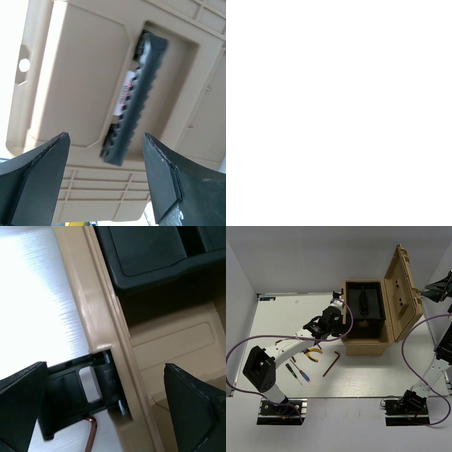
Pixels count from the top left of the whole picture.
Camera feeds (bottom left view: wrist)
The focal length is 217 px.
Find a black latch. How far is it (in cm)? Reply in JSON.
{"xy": [78, 393], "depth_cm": 17.5}
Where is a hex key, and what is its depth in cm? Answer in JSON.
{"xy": [87, 446], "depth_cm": 29.5}
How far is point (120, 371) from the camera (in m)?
0.141
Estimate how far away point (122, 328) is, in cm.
14.3
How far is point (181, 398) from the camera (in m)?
0.112
